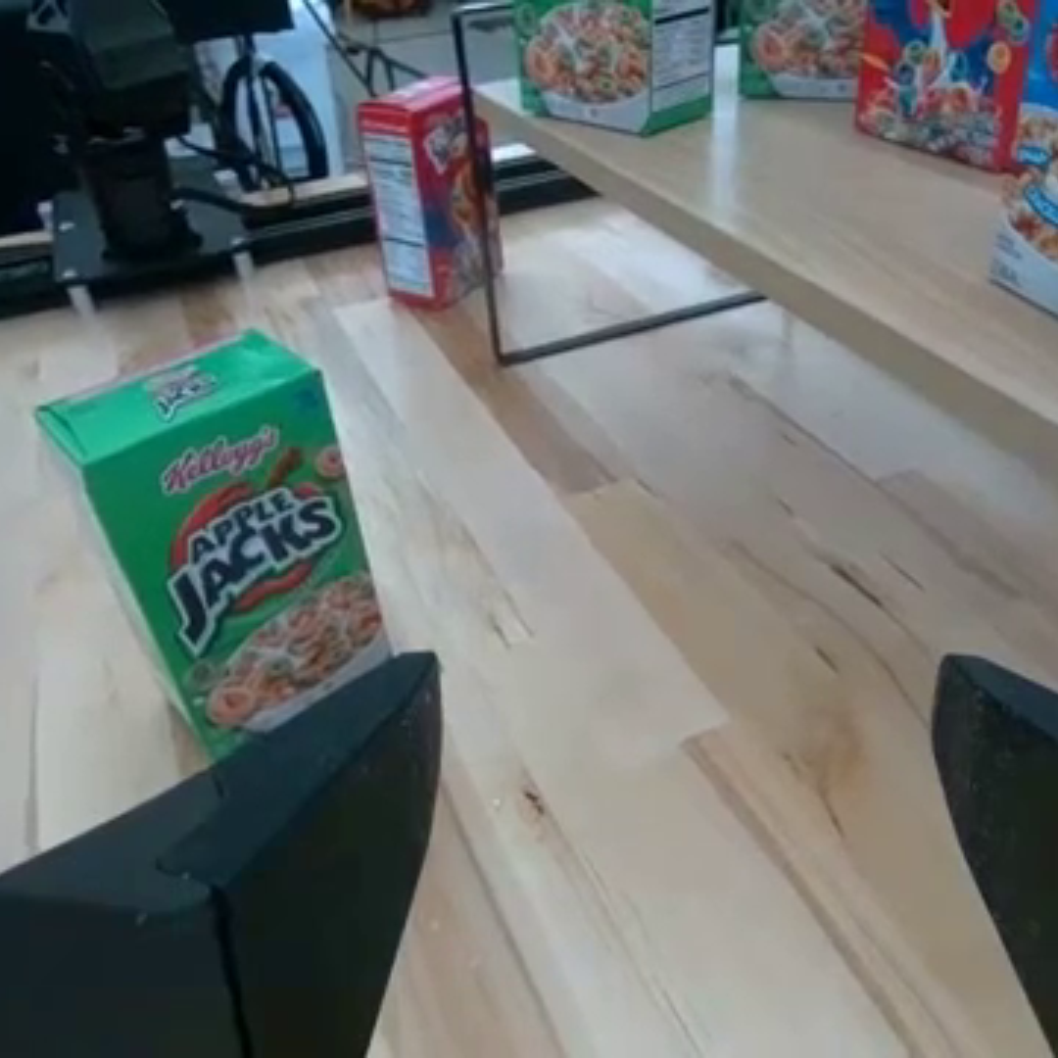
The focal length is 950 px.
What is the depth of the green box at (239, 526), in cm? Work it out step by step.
True size ≈ 7.1 cm
Edge pixels: (127, 583), (345, 474)
Apparent size = √((345 − 127)² + (583 − 474)²) = 244 px
Depth = focal length × true size ÷ apparent size = 950 × 7.1 ÷ 244 = 27.6 cm
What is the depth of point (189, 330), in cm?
60.3
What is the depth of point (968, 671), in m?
0.099
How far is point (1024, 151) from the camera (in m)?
0.224
